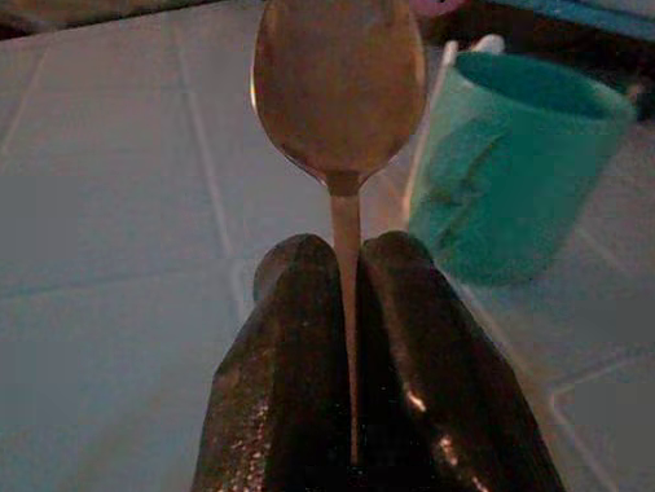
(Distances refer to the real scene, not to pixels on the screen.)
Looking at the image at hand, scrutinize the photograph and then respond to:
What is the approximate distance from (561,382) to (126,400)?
147mm

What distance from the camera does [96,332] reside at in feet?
0.561

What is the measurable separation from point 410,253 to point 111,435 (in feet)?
0.350

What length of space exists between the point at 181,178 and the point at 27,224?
7.2cm

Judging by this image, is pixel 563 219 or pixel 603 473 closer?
pixel 603 473

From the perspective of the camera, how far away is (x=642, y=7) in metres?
0.508

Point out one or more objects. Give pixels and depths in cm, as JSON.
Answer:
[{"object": "metal spoon", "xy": [338, 69], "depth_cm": 11.4}]

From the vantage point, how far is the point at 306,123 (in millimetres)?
115

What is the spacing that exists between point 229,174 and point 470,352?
0.704 feet

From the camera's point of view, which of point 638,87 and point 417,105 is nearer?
point 417,105

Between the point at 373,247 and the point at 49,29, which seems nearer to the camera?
the point at 373,247

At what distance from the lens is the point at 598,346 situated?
209 mm

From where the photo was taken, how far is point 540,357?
0.647ft

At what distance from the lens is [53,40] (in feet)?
1.254

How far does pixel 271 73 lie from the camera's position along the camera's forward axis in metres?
0.115

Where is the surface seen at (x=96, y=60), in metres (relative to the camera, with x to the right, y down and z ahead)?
(-0.164, -0.132, 0.364)

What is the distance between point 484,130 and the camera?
0.190 meters

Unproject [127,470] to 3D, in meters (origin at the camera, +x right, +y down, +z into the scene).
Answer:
(-0.052, 0.059, 0.137)
